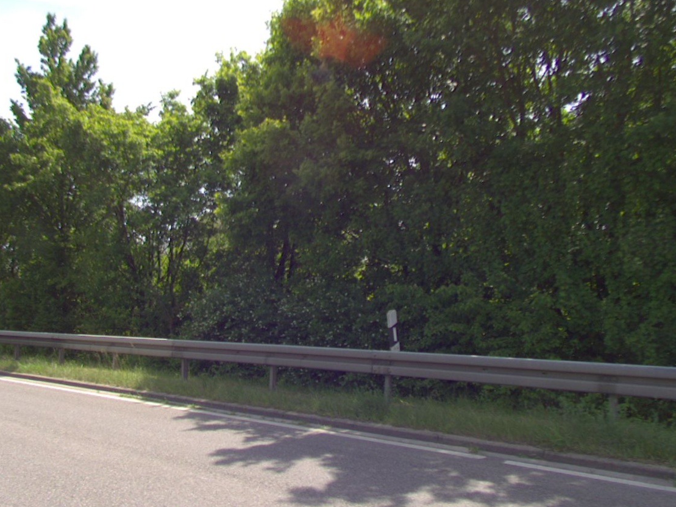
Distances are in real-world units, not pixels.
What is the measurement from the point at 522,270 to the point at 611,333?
1.55 meters

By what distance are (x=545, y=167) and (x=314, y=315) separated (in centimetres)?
453

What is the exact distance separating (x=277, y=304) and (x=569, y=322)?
5526mm

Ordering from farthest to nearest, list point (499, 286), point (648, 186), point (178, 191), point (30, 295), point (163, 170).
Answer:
point (30, 295) > point (163, 170) > point (178, 191) > point (499, 286) > point (648, 186)

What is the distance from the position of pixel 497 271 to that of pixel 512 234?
23.9 inches

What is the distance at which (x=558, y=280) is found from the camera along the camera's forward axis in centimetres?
999

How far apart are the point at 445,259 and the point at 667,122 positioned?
11.8 ft

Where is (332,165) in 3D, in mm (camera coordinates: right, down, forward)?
(-126, -1494, 10881)

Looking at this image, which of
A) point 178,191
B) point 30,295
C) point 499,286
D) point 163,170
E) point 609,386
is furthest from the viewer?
point 30,295

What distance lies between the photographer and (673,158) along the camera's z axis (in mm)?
8925

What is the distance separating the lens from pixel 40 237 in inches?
733

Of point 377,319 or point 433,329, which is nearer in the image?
point 433,329

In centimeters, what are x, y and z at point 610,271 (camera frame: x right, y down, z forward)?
(404, 29, 984)

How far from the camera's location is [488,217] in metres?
10.3

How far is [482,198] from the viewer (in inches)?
403

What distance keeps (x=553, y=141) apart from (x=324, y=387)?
17.9 feet

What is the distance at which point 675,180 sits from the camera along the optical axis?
9.61 metres

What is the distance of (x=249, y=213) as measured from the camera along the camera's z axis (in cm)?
1165

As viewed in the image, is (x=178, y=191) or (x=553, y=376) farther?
(x=178, y=191)

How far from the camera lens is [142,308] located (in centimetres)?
1641

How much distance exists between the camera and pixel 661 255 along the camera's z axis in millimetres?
9090

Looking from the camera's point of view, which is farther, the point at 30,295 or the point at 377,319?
the point at 30,295

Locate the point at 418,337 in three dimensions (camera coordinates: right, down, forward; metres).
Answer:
(1.31, 1.38, 10.37)
